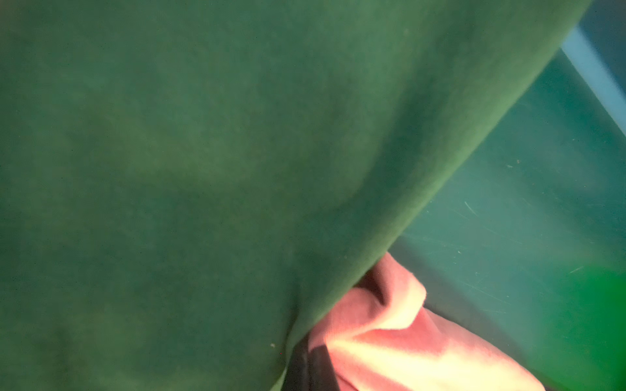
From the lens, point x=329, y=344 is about 10 centimeters away.
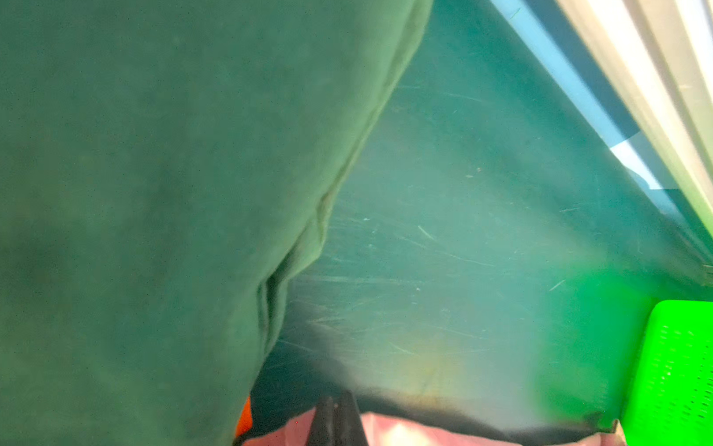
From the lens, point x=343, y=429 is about 7 centimeters away.
